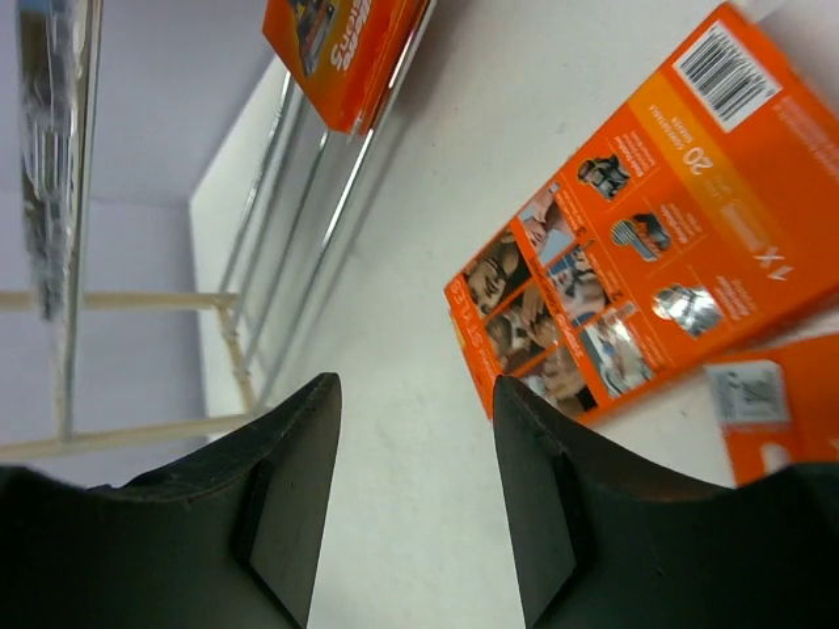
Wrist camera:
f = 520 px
need to line the fingers up with the orange pack @ 683,235, which way, left or right? Tell me briefly.
Answer:
Hmm, right.
Tell me the along-axis distance from the gripper's tips to the orange pack @ 683,235. In inches, please. Tell me briefly.
Answer:
2.2 inches forward.
